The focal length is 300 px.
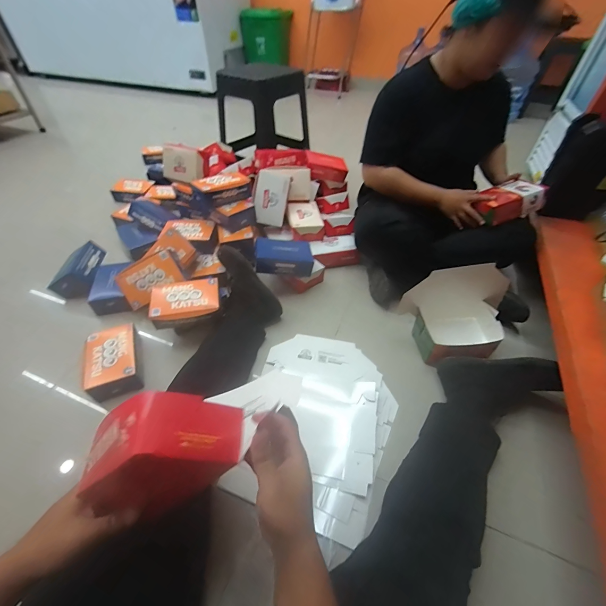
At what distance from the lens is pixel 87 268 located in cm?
94.3

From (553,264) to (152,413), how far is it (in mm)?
969

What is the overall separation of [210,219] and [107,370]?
0.61 metres

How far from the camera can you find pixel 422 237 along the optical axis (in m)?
0.96

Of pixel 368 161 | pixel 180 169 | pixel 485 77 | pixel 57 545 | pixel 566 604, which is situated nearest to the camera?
pixel 57 545

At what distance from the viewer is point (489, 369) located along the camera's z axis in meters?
0.70

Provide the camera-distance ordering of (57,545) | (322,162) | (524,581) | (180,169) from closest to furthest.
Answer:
(57,545), (524,581), (180,169), (322,162)

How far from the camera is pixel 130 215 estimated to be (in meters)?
1.16

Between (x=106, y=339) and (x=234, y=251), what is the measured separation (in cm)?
41.0

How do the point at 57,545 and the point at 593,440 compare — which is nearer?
the point at 57,545

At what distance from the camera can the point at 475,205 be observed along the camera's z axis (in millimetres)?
872

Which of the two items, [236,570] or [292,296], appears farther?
[292,296]

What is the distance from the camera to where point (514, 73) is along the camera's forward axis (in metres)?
1.85

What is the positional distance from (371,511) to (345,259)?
0.73 meters

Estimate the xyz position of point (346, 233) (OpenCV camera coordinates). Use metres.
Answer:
(0.161, -0.258, 1.110)

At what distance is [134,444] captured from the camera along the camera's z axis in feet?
0.91

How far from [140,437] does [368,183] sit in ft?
3.00

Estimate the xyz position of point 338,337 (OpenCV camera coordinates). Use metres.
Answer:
(0.105, 0.100, 0.873)

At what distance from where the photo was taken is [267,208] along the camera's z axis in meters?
1.07

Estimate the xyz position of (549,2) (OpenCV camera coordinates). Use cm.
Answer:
(48.6, -59.1, 58.8)

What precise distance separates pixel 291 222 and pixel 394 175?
0.36 meters

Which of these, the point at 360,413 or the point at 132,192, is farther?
the point at 132,192

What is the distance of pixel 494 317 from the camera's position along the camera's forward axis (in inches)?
30.40
